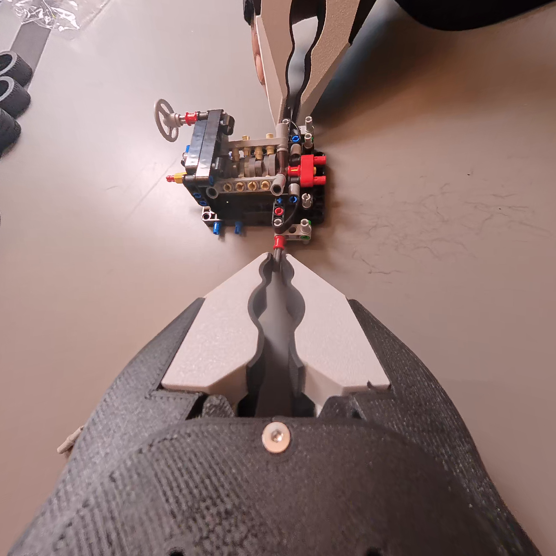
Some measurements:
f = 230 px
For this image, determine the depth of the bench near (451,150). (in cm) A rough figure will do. 17 cm.
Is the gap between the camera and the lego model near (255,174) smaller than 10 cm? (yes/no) No.
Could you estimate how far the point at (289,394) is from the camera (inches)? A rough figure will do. 5 in.
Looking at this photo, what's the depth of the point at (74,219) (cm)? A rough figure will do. 19 cm.
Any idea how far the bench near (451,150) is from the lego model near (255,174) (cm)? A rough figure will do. 15 cm.
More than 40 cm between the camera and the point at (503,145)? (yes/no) No.
